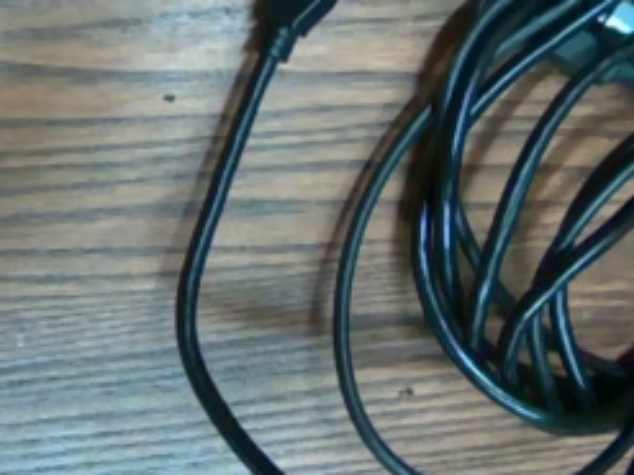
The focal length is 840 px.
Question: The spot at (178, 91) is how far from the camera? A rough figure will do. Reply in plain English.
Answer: The spot at (178, 91) sits 19cm from the camera.

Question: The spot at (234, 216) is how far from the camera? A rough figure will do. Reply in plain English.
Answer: The spot at (234, 216) sits 20cm from the camera.

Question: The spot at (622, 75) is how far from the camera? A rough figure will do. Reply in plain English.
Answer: The spot at (622, 75) sits 21cm from the camera.

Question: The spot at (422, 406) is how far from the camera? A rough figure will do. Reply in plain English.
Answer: The spot at (422, 406) sits 22cm from the camera.

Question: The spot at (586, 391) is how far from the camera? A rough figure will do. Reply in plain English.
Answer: The spot at (586, 391) sits 22cm from the camera.

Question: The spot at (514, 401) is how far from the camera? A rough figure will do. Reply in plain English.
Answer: The spot at (514, 401) sits 21cm from the camera.

